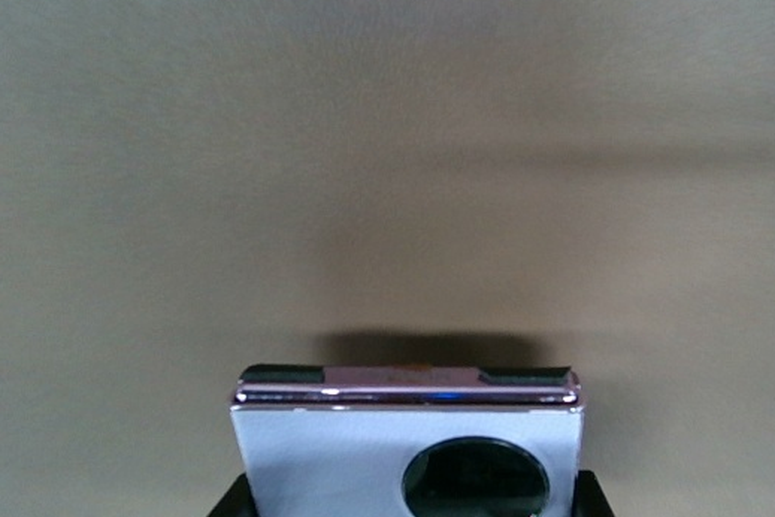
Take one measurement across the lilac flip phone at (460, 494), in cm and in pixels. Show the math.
True size ≈ 7.2 cm
Opposite edges: (255, 493), (571, 496)
Size in the image = √((571 − 255)² + (496 − 493)²) = 316 px
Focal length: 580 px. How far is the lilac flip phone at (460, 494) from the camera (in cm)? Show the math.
Distance = focal length × true size ÷ size in the image = 580 × 7.2 ÷ 316 = 13.2 cm
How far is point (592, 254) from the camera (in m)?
0.130
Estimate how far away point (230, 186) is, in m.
0.127
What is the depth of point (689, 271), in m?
0.131
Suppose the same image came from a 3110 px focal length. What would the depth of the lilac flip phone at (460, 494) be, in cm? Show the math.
Distance = focal length × true size ÷ size in the image = 3110 × 7.2 ÷ 316 = 70.9 cm
